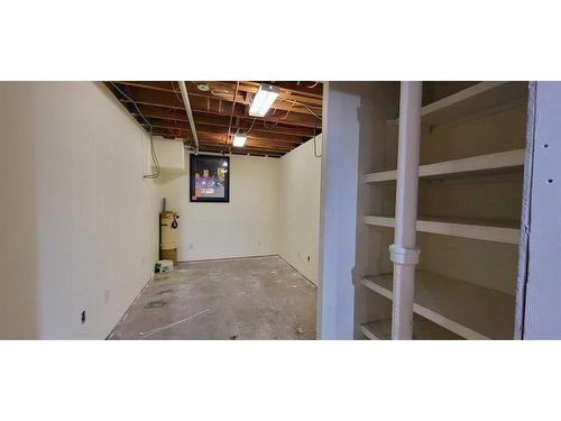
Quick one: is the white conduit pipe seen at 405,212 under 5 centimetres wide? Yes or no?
No

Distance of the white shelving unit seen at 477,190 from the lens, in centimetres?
172.8 centimetres

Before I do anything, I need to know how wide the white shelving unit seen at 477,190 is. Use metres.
0.935 metres

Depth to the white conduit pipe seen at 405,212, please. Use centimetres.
137.2 centimetres

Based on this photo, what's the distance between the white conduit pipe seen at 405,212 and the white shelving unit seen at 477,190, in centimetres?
72.7 centimetres

